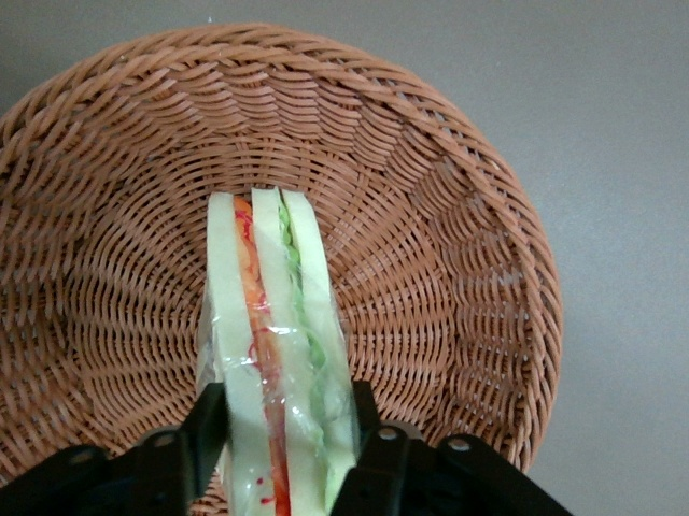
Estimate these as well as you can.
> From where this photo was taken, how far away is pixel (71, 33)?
0.215 metres
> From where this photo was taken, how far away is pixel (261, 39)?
0.168 metres
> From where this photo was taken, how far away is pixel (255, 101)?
0.193 metres
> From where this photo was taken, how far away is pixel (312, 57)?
0.171 metres
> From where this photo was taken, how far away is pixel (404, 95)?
0.176 metres
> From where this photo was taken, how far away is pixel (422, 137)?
0.181 metres
